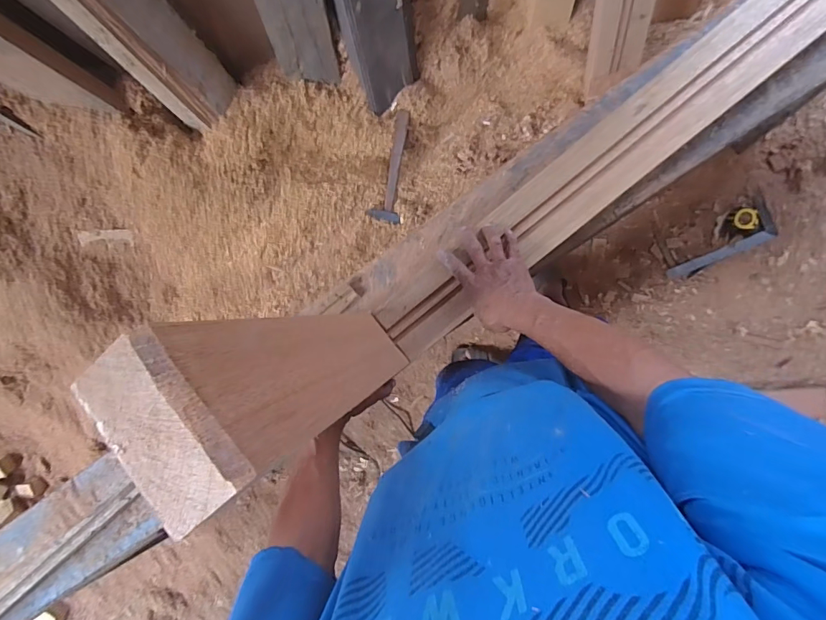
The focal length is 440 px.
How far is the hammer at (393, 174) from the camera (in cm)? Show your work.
Edge pixels: (400, 109), (390, 224)
Physical size parallel to the image plane ≈ 27.5 cm
Size in the image = √((400 - 390)² + (224 - 109)²) = 115 px
Distance = focal length · physical size / size in the image = 440 · 27.5 / 115 = 105.2 cm
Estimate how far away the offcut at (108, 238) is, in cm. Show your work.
Edge pixels: (76, 237), (134, 236)
Physical size parallel to the image plane ≈ 13.4 cm
Size in the image = √((134 - 76)² + (237 - 236)²) = 58 px
Distance = focal length · physical size / size in the image = 440 · 13.4 / 58 = 101.7 cm
